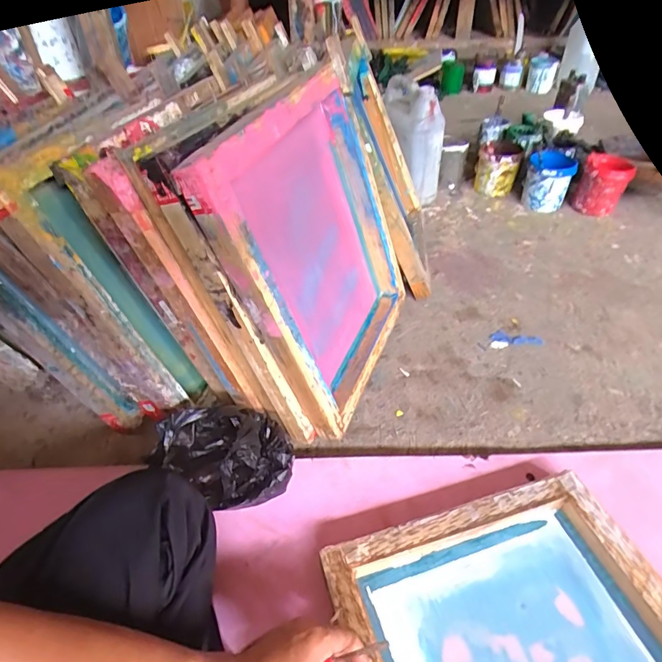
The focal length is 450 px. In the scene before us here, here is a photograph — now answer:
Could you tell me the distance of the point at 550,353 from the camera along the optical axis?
856 mm

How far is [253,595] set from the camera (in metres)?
0.56

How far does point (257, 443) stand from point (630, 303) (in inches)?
32.53

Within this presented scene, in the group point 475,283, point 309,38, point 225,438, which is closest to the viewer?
point 225,438

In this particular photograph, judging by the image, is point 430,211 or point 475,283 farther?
point 430,211

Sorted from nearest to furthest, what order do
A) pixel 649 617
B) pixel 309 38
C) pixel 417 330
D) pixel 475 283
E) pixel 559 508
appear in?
pixel 649 617, pixel 559 508, pixel 417 330, pixel 475 283, pixel 309 38

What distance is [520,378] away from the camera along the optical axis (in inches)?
32.08

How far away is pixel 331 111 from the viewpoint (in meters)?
0.69

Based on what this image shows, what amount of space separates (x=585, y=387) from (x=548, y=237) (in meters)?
0.48

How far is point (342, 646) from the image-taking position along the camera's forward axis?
449mm

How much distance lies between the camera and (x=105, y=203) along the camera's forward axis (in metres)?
0.52

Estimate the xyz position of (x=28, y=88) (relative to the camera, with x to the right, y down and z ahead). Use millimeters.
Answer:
(-532, -427, 785)

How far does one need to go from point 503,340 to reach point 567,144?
29.68 inches

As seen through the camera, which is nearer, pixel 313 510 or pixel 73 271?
pixel 73 271

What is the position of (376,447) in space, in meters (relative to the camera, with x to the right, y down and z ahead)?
(0.074, 0.188, 0.720)

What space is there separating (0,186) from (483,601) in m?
0.73

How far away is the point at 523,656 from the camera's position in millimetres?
500

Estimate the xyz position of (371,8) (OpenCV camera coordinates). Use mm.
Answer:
(213, -1711, 2365)

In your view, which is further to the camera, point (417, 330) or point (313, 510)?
point (417, 330)

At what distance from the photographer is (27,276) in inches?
22.25

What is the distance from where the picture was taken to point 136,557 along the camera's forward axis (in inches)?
17.31

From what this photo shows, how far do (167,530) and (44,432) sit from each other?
438 mm

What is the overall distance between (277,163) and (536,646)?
0.65 meters
